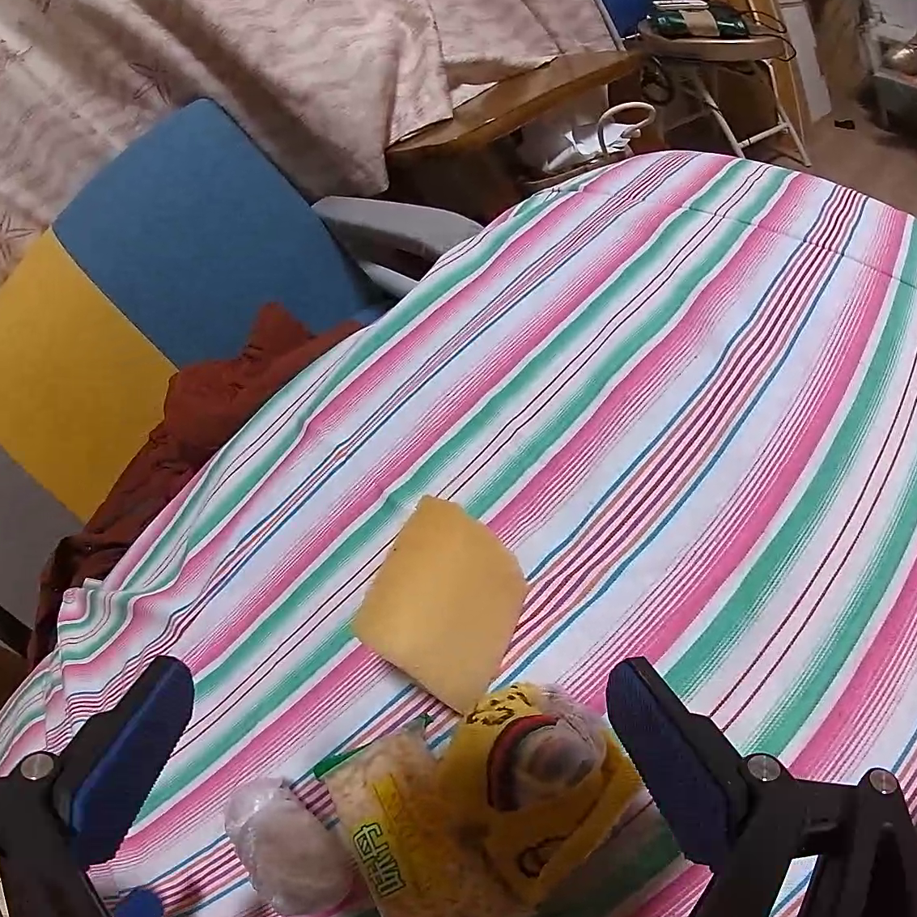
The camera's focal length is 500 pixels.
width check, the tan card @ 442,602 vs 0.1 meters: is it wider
no

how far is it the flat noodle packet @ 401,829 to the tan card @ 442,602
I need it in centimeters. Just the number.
8.9

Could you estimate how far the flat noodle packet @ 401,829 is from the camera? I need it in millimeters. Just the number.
161

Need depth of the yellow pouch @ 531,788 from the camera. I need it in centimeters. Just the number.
12.4

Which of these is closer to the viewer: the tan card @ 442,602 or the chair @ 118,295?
tan card

